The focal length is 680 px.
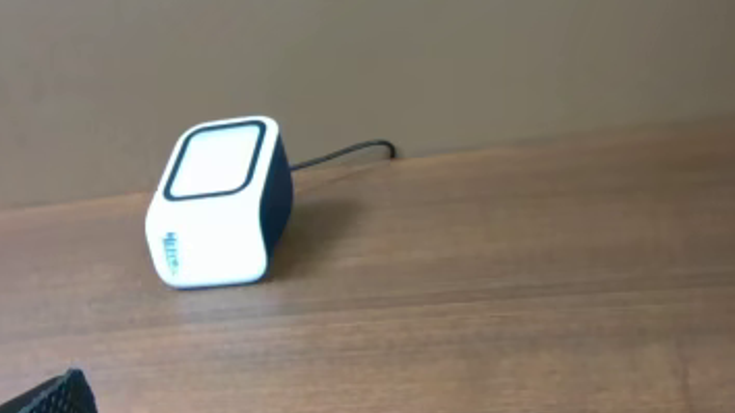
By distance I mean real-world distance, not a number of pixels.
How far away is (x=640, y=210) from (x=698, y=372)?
166 mm

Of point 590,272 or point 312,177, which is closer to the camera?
point 590,272

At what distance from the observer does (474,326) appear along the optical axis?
1.336 feet

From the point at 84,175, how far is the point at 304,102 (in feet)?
0.822

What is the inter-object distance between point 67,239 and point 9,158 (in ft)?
0.444

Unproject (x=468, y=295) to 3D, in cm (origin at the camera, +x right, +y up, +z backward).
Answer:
(6.6, -5.7, -43.5)

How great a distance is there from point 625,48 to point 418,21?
181 mm

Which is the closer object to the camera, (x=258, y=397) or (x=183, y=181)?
(x=258, y=397)

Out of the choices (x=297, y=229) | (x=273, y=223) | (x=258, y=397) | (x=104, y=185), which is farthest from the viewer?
(x=104, y=185)

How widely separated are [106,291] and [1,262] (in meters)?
0.157

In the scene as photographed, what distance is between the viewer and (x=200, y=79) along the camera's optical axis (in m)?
0.635

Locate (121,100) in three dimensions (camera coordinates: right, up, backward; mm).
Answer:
(-234, 102, -658)

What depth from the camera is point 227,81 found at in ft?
2.073

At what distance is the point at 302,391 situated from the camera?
1.286 ft

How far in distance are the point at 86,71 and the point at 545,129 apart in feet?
1.422

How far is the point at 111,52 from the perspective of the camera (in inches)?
24.94

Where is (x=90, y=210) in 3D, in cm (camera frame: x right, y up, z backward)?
(-27.5, -0.3, -69.6)

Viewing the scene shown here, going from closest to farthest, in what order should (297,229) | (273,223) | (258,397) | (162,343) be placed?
(258,397) → (162,343) → (273,223) → (297,229)

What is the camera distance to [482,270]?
454 millimetres

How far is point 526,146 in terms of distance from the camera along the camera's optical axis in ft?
1.997

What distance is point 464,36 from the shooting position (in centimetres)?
57.5

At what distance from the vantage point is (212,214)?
1.602ft

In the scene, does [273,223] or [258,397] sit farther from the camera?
[273,223]
